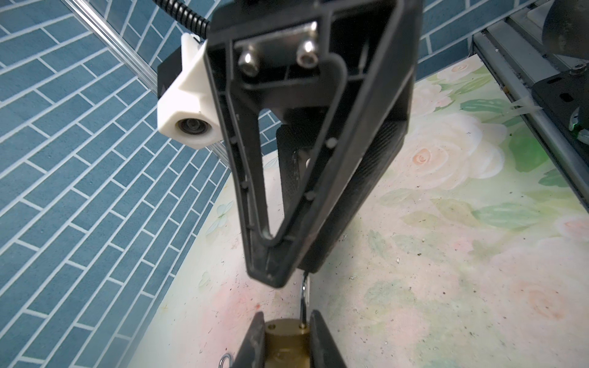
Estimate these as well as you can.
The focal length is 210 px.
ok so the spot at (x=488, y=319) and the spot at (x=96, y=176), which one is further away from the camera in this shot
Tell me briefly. The spot at (x=96, y=176), it's more distant.
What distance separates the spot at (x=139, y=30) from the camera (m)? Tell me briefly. Roughly 0.546 m from the viewpoint.
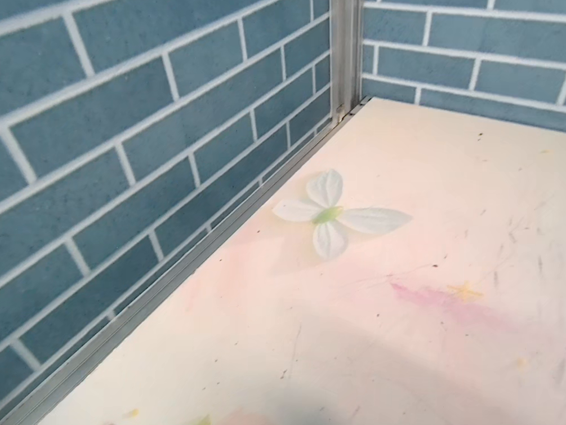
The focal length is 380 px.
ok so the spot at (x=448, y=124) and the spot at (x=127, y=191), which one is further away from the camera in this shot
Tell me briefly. The spot at (x=448, y=124), it's more distant.
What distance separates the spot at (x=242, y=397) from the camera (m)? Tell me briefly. Roughly 0.220 m from the viewpoint.
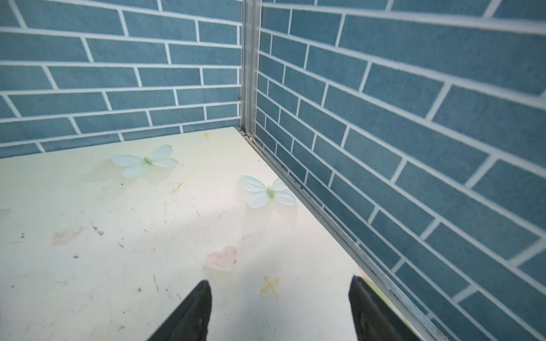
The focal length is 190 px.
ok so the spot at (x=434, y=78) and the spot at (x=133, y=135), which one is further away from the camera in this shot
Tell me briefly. The spot at (x=133, y=135), it's more distant.
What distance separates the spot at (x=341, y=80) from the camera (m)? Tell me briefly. Roughly 0.286 m from the viewpoint.
